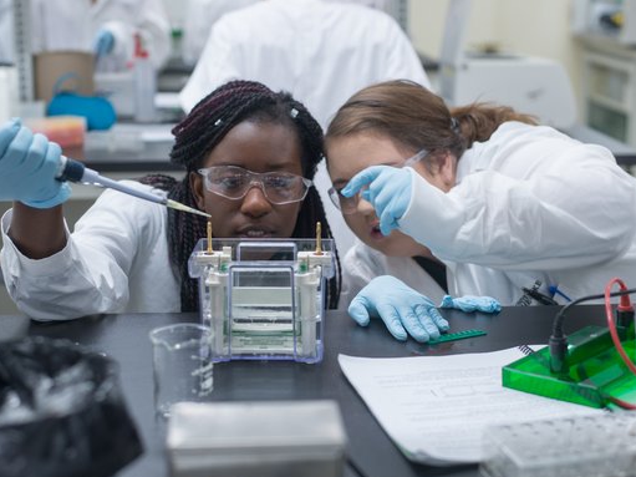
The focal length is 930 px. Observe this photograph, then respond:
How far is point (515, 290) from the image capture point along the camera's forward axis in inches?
64.7

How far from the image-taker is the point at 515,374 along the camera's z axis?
104cm

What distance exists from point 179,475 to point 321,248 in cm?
57

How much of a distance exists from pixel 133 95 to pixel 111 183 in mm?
2190

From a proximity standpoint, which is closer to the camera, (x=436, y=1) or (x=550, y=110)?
(x=550, y=110)

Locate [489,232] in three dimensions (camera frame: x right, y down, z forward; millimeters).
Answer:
(259, -9, 1417)

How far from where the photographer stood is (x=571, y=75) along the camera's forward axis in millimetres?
5929

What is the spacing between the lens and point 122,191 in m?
1.24

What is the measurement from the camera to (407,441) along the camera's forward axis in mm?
901

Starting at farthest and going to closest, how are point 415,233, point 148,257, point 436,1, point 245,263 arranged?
point 436,1 → point 148,257 → point 415,233 → point 245,263

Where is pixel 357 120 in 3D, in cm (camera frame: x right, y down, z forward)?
(7, -21, 166)

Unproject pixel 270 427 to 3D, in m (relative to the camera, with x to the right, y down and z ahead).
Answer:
(-0.03, 0.13, 0.65)

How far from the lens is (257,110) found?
61.4 inches

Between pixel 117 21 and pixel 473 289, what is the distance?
127 inches

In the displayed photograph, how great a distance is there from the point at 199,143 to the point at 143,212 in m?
0.16

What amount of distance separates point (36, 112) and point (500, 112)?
181 centimetres

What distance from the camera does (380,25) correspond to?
2707 mm

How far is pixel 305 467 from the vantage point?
2.12 feet

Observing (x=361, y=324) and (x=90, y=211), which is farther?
(x=90, y=211)

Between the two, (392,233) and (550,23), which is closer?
(392,233)

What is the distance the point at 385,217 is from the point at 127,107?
2.21 m

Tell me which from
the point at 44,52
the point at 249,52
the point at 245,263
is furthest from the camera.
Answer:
the point at 44,52

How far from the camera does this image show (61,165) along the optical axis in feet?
3.88
